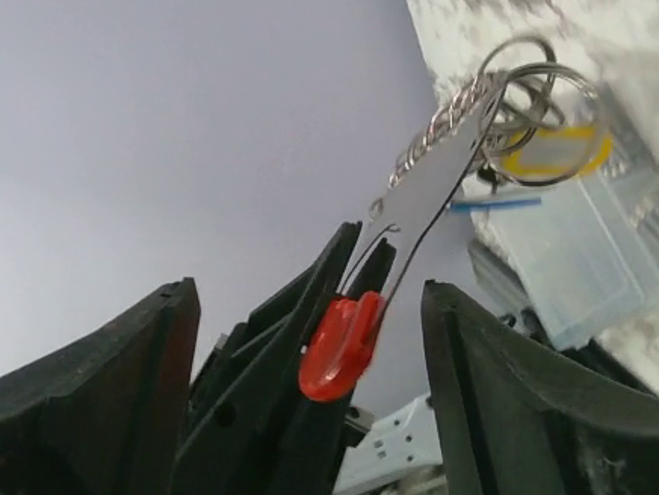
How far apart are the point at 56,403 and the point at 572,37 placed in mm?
373

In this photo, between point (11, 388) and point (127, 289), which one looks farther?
point (127, 289)

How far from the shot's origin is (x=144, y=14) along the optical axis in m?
0.727

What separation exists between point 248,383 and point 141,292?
2.213ft

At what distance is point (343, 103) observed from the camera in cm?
78.7

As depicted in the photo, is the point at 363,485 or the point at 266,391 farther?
the point at 363,485

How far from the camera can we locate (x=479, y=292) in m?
0.907

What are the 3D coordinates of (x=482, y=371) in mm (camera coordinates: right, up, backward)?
(23, -18, -89)

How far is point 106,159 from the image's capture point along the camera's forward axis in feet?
2.559

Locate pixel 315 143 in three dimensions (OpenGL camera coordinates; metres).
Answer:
(-0.019, 0.142, -0.801)

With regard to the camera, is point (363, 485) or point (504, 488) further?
point (363, 485)

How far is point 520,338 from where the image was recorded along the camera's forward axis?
0.332 feet

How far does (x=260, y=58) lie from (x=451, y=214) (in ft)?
1.131

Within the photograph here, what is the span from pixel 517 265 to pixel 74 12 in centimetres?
60.5

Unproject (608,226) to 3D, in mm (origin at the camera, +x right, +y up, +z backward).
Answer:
(156, 12, -329)

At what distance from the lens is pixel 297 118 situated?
2.586 feet

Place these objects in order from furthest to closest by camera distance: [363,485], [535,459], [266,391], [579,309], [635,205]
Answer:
[363,485] > [579,309] > [635,205] > [266,391] > [535,459]

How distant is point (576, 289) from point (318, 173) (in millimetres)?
471

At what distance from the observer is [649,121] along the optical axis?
0.318 m

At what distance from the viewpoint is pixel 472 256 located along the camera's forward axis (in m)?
0.869

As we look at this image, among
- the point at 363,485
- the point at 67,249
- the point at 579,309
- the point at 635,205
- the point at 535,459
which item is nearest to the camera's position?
the point at 535,459

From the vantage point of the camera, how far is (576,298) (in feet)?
1.335

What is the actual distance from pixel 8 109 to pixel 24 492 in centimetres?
80.7
